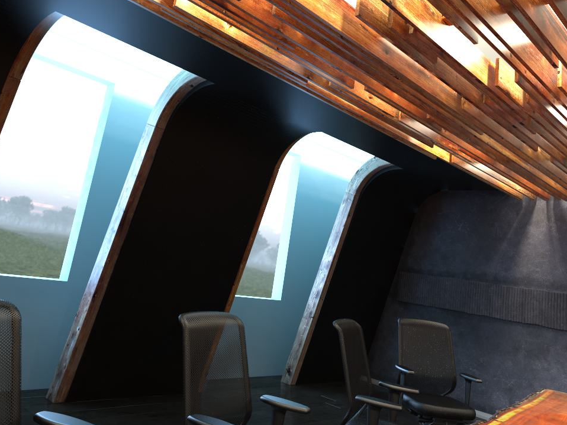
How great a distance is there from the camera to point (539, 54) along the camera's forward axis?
3200 mm

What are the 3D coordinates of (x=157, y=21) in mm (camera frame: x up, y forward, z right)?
(1316, 3448, -877)

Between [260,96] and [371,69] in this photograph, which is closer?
[371,69]

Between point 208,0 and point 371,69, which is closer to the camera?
point 208,0

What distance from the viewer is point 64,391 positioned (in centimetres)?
519

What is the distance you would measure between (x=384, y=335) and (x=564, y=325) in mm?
2659

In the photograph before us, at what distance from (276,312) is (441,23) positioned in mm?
5709

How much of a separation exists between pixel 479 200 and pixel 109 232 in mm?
5330

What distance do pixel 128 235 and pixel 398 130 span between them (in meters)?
2.79

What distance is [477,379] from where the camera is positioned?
4973 millimetres

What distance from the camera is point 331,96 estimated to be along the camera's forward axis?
13.8ft

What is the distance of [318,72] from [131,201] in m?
2.36

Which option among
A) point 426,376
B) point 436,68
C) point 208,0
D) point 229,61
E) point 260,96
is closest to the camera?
point 208,0

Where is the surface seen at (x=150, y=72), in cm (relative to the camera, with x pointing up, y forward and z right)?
(169, 611, -162)

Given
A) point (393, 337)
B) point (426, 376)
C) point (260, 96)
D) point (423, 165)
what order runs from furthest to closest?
point (393, 337)
point (423, 165)
point (426, 376)
point (260, 96)

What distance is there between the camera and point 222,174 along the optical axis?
5.61 meters

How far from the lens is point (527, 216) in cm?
727

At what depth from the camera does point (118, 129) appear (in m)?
5.92

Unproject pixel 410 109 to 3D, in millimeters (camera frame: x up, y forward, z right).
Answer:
(843, 4192, 1045)

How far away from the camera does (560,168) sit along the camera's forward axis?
5.28 meters

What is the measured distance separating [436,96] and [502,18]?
106 centimetres

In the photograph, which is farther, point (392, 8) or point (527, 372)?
point (527, 372)

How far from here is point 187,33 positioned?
11.7 ft
